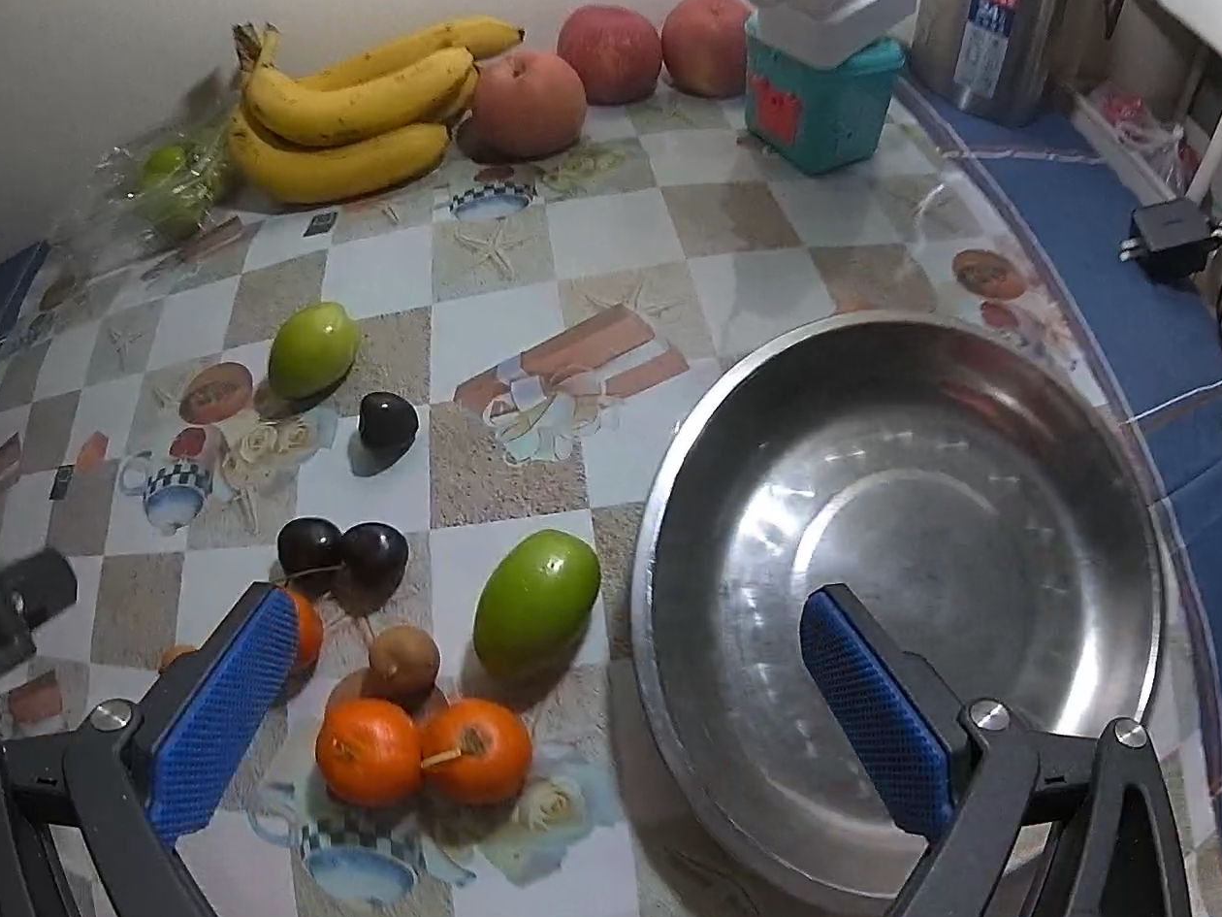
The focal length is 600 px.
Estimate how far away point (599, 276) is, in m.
0.30
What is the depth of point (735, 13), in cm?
32.8
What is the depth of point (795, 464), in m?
0.23
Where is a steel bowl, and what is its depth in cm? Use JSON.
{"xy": [884, 453], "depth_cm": 22.6}
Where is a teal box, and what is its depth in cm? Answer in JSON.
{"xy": [825, 120], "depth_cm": 28.3}
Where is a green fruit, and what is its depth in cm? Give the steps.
Pixel: (539, 593)
Edge pixels: (487, 581), (582, 629)
Size in the image = √((582 - 487)² + (629 - 581)²) = 106 px
Actual size ≈ 3.6 cm
Depth = focal length · actual size / size in the image = 600 · 3.6 / 106 = 20.4 cm
